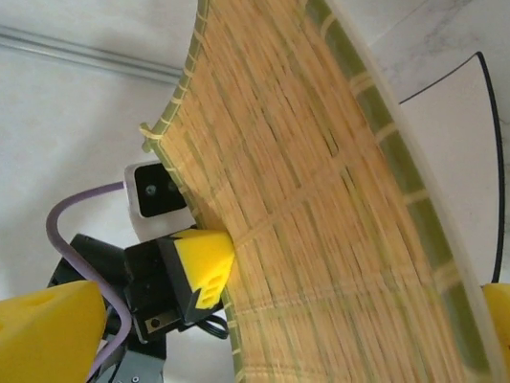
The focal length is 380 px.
- For alignment with the woven yellow plate near <280, 138>, how should the TCP move across and up or down in its own frame in cm? Digits only. Positive means left and down.
= 0.4, -1.8
- From the tips of the fingers, how far forward along the approach axis is the woven yellow plate near <280, 138> in cm? Digits only.
= 6.4
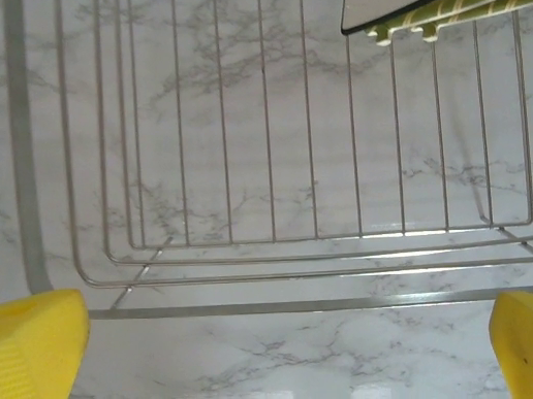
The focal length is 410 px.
- From the tips of the fingers, how far forward along the approach axis is the dish rack near <403, 239> in cm? Digits only.
= 18.1
